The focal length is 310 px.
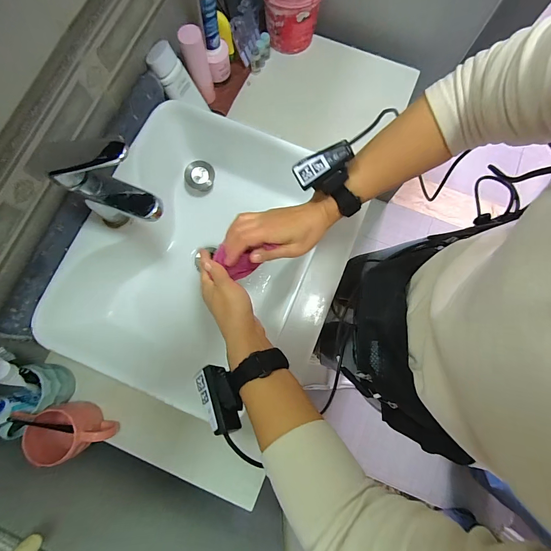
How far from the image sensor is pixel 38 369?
511 millimetres

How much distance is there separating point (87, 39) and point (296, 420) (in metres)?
0.555

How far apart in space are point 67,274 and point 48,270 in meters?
0.042

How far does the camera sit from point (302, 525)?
0.773ft

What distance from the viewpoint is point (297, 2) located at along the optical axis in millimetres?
625

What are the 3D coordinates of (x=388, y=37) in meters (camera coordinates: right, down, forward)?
(0.263, -0.557, 0.724)

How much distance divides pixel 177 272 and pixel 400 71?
70.5 cm

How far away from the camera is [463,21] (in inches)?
25.74

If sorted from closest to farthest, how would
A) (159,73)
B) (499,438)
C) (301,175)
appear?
(499,438) → (301,175) → (159,73)

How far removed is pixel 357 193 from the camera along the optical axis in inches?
14.85

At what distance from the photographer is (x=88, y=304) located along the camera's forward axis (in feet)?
1.781

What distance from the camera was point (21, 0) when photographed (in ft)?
1.717

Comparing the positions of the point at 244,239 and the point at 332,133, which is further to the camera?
the point at 332,133

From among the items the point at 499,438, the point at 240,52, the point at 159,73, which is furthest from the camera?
the point at 240,52

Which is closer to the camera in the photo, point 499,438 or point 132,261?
point 499,438

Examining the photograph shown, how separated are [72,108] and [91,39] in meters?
0.096

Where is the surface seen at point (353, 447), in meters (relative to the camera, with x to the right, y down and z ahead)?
(0.313, 0.694, 1.248)

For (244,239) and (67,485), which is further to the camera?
(67,485)

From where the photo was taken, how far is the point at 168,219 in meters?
0.620

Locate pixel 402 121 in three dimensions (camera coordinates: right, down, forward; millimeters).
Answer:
(138, -167, 336)

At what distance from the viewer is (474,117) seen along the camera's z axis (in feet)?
0.970

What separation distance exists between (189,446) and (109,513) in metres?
0.159

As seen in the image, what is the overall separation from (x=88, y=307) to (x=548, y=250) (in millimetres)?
611
